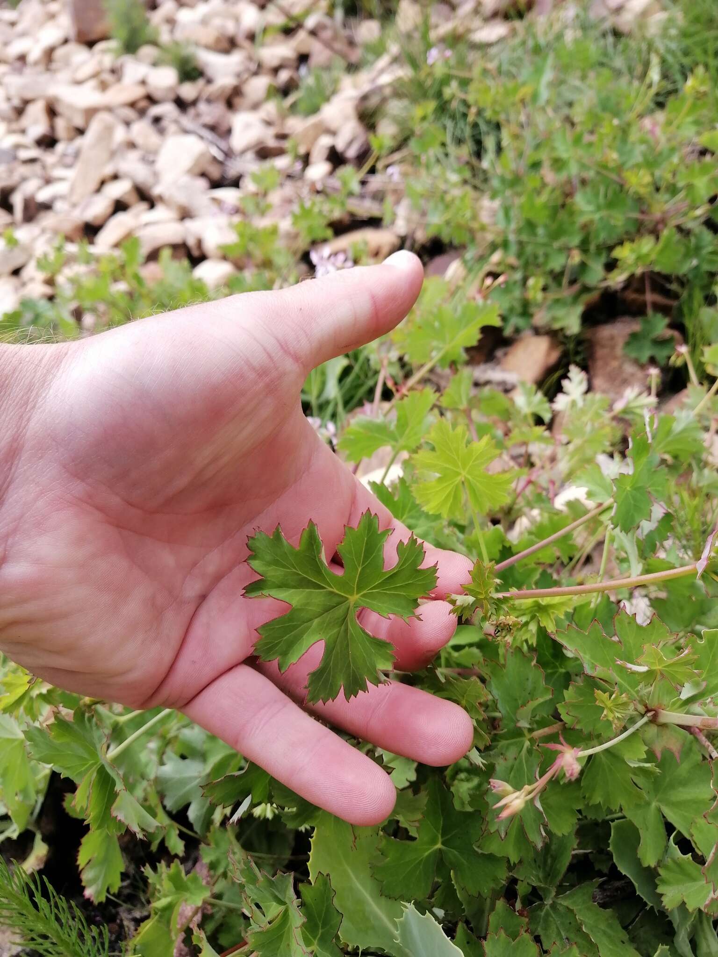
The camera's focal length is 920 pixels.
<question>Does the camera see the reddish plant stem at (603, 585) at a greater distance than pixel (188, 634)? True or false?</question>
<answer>False.</answer>
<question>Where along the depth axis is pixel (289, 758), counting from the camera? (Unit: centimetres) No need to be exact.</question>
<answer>Looks like 30 cm.</answer>
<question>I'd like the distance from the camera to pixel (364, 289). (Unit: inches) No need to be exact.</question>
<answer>Roughly 13 in.</answer>
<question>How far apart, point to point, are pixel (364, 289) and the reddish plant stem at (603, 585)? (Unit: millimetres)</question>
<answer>I'd say 128 mm.</answer>
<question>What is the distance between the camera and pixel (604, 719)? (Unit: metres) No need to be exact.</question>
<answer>0.27 m or so.</answer>
